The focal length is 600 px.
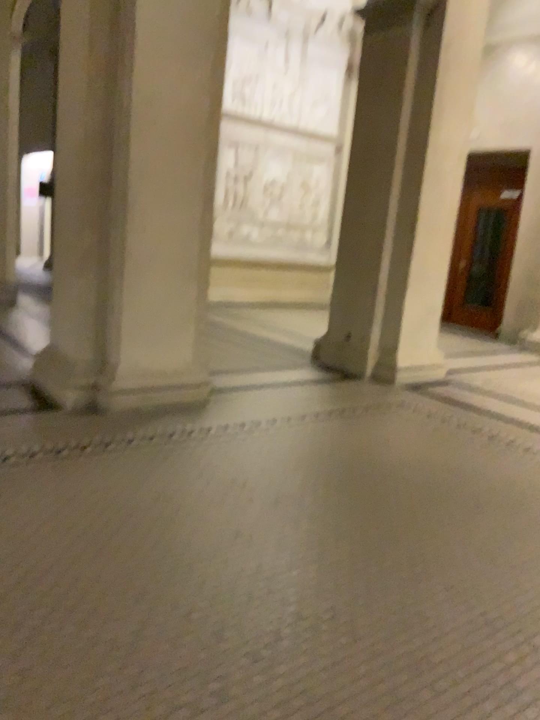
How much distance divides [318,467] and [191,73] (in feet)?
8.08

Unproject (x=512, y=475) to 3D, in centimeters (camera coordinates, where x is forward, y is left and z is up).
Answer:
(334, -134, -68)

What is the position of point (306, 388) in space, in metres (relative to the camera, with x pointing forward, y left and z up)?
(4.83, -0.30, -0.29)

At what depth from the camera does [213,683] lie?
62.4 inches

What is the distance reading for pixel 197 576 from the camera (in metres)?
2.06

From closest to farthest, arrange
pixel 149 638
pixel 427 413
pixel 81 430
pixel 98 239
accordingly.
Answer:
pixel 149 638, pixel 81 430, pixel 98 239, pixel 427 413

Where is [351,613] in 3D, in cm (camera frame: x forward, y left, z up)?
(194, -27, -84)

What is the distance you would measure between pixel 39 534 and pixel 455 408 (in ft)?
11.1

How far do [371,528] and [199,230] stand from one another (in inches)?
88.7

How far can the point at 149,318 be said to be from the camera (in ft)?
12.5

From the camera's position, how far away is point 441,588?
7.02ft

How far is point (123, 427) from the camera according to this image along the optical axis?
352cm

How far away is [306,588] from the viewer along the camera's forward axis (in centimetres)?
206

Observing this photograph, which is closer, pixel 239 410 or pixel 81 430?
pixel 81 430

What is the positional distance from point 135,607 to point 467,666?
100 cm

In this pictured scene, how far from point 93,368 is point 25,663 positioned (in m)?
2.34

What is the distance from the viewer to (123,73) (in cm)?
347

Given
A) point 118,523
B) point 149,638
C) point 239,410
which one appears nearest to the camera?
point 149,638

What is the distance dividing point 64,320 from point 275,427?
1469mm

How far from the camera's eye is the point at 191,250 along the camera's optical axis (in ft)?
12.8

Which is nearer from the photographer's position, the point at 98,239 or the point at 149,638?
the point at 149,638

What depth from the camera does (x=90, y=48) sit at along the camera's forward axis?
11.6 feet

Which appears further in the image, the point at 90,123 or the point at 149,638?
the point at 90,123
